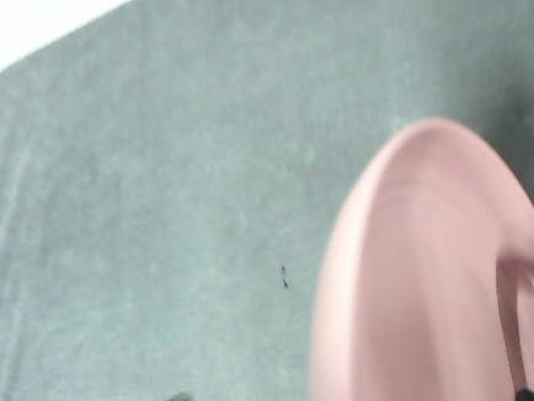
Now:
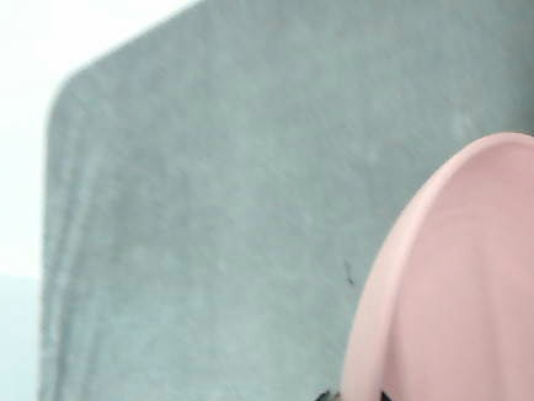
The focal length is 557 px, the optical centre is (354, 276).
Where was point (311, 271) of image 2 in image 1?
[246, 274]
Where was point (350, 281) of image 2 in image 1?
[284, 283]
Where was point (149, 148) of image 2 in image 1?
[82, 146]
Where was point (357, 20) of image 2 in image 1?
[297, 19]
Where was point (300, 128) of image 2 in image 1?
[238, 127]
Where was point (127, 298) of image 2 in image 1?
[53, 302]
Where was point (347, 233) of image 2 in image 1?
[283, 234]
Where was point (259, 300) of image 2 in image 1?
[191, 304]
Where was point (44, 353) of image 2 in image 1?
out of view
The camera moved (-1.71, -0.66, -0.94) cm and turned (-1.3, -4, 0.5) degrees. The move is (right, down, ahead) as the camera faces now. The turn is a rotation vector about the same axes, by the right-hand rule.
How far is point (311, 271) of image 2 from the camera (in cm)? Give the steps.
Match in image 1: (246, 274)
Lens distortion: small
With the camera's turn undone = (246, 274) rotated by (1.3, 4, -0.5) degrees = (286, 262)
Disparity in x = 286 - 311 = -25 px
Pixels from centre = 286 - 354 = -68 px
Depth = (focal length · move right - pixels from centre · move ahead) / disparity = (557 · (-1.71) - (-68) · (-0.94)) / (-25) = (-952.47 - 63.92) / (-25) = -1016.39 / (-25) = 40.7 cm
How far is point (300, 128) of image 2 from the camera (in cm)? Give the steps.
Match in image 1: (238, 127)
Lens distortion: small
With the camera's turn undone = (238, 127) rotated by (1.3, 4, -0.5) degrees = (276, 116)
Disparity in x = 276 - 300 = -24 px
Pixels from centre = 276 - 354 = -78 px
Depth = (focal length · move right - pixels from centre · move ahead) / disparity = (557 · (-1.71) - (-78) · (-0.94)) / (-24) = (-952.47 - 73.32) / (-24) = -1025.79 / (-24) = 42.7 cm
